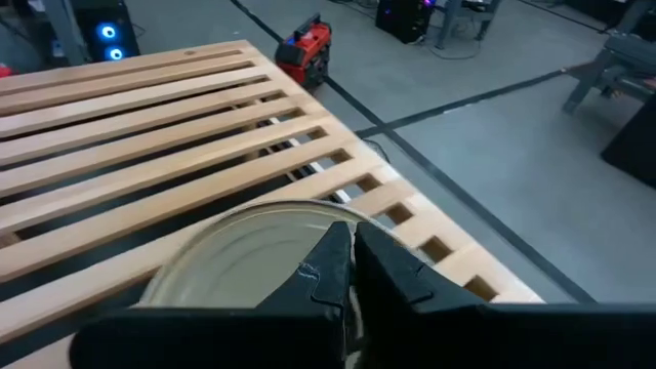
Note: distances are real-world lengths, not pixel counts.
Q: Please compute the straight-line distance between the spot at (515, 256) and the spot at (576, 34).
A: 370 centimeters
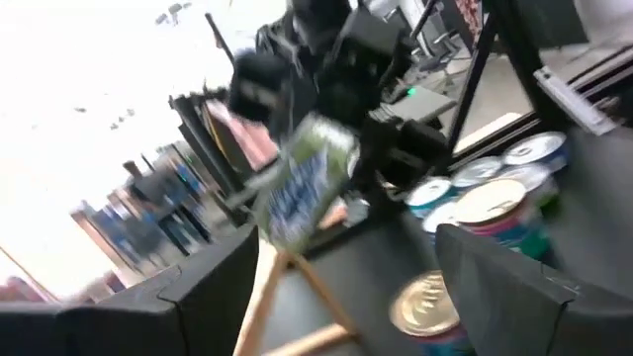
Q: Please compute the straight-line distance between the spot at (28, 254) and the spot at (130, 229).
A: 130 centimeters
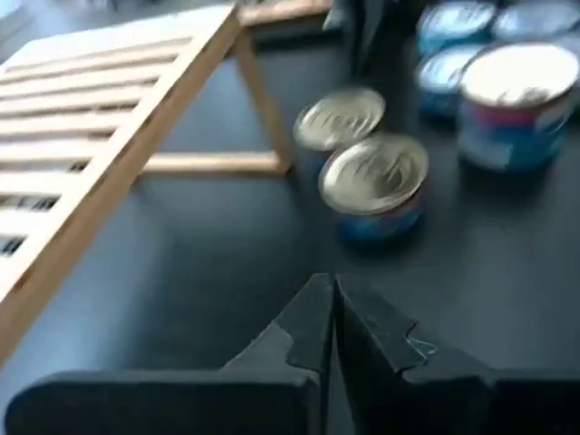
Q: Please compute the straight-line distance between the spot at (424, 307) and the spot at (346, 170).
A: 13 centimeters
